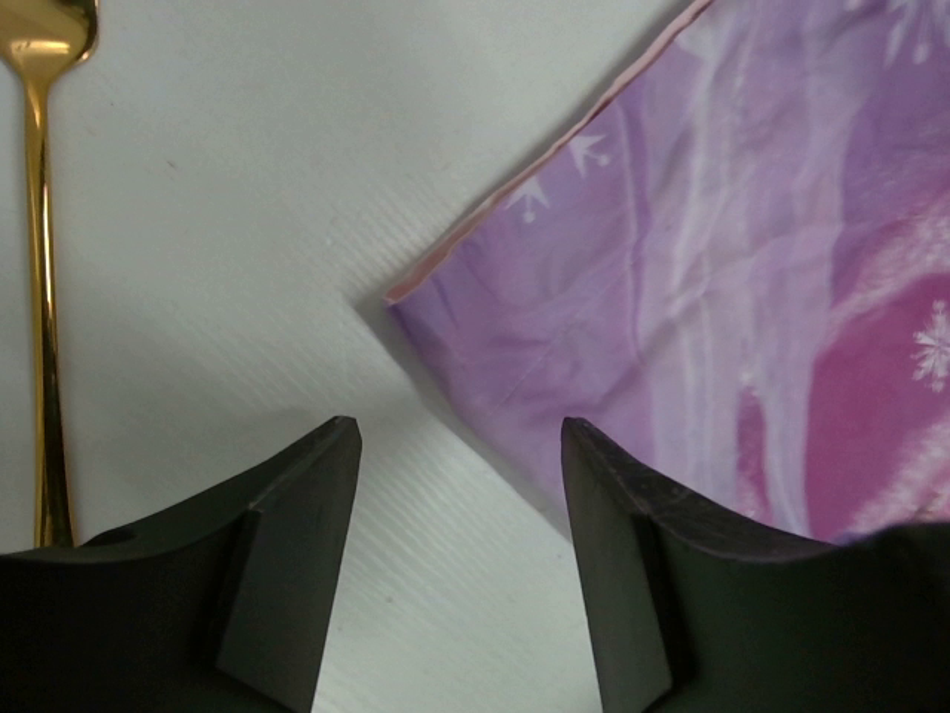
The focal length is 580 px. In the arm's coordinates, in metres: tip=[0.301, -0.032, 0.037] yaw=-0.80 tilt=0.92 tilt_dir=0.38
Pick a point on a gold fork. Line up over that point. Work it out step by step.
Gold fork: pixel (45, 297)
Where the gripper would land: (424, 416)
Gap right in the picture ≈ -0.090 m
Gap up in the picture ≈ 0.033 m
Picture right, in the arm's axes = (cos(yaw), sin(yaw)) = (cos(-0.80), sin(-0.80)) = (0.697, -0.717)
Picture up, in the arm's axes = (-sin(yaw), cos(yaw)) = (0.717, 0.697)
Move = gap right × picture right + gap up × picture up = -0.090 × (0.697, -0.717) + 0.033 × (0.717, 0.697) = (-0.039, 0.088) m
Target = tip + move = (0.301, -0.032) + (-0.039, 0.088) = (0.262, 0.056) m
Distance to move = √((-0.039)² + 0.088²) = 0.096 m
Lined up before moving (within 0.02 m)? 0.096 ≥ 0.02, so no
